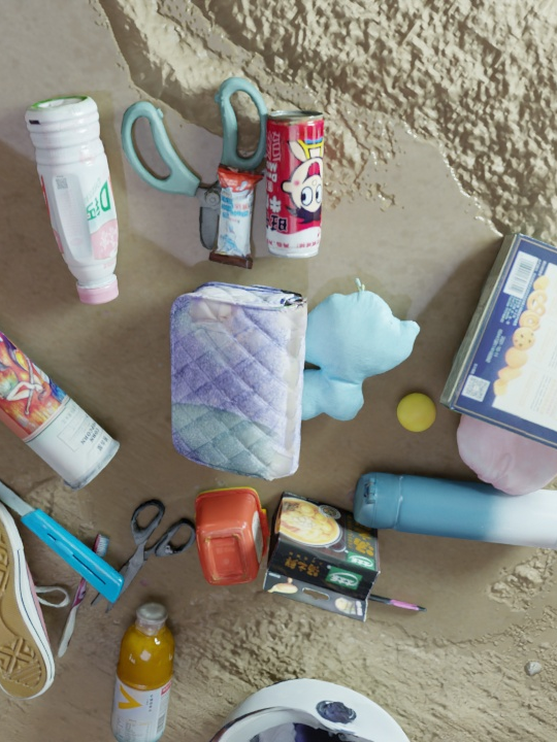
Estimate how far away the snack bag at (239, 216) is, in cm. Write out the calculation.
Edges: (239, 170), (230, 265)
Real span across the view ~ 9.2 cm
Span in pixels = sqrt((239 - 230)**2 + (265 - 170)**2) = 95 px
Focal length ~ 950 px
Distance = focal length * real span / span in pixels = 950 * 9.2 / 95 = 92.0 cm
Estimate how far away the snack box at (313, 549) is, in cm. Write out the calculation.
Edges: (270, 538), (379, 571)
Real span across the view ~ 12.2 cm
Span in pixels = sqrt((379 - 270)**2 + (571 - 538)**2) = 114 px
Distance = focal length * real span / span in pixels = 950 * 12.2 / 114 = 101.7 cm
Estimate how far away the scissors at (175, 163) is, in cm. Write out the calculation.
Edges: (216, 92), (216, 242)
Real span across the view ~ 14.6 cm
Span in pixels = 242 - 92 = 150 px
Distance = focal length * real span / span in pixels = 950 * 14.6 / 150 = 92.5 cm
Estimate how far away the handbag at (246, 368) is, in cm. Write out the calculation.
Edges: (237, 284), (237, 474)
Real span across the view ~ 19.4 cm
Span in pixels = 474 - 284 = 190 px
Distance = focal length * real span / span in pixels = 950 * 19.4 / 190 = 97.0 cm
